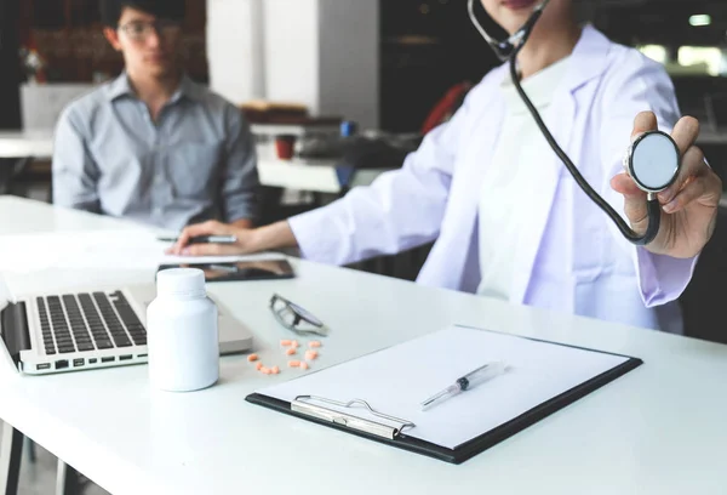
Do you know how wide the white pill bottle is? roughly 2.5 in
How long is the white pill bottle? roughly 4.3 in
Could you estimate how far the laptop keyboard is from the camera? roughly 53.8 in
